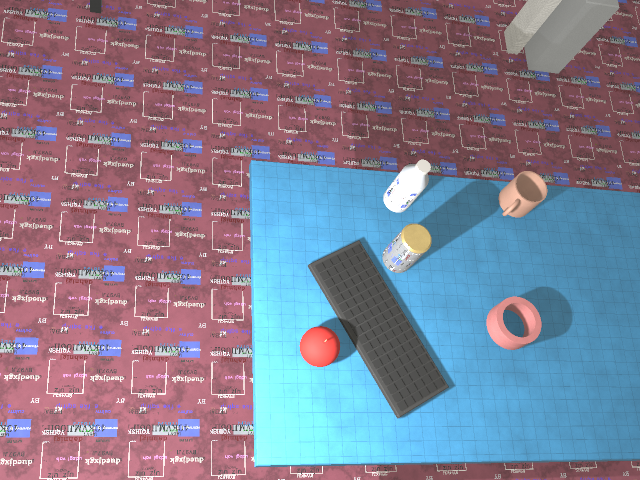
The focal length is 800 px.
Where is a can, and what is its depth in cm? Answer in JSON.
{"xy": [407, 248], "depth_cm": 160.9}
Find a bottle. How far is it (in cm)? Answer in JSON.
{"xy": [407, 186], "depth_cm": 167.3}
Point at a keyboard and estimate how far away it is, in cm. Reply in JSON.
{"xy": [378, 328], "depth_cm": 163.7}
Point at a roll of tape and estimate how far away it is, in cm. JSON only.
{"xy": [525, 315], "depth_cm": 173.6}
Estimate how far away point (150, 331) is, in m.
2.356
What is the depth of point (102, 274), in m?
2.384
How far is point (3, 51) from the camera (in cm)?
258.0
